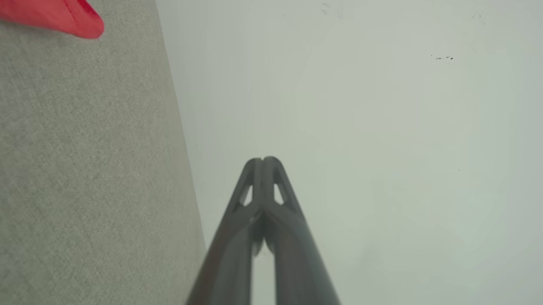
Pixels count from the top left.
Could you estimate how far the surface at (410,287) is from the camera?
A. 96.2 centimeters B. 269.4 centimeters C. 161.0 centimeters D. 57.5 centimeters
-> A
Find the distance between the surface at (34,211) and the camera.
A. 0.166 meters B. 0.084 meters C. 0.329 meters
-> A
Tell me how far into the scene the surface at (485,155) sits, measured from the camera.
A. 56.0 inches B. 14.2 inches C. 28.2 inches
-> C
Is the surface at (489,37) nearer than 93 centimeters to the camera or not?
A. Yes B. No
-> A
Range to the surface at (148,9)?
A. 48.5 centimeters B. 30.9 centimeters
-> B
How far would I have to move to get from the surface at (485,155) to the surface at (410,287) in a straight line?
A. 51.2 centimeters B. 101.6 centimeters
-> A
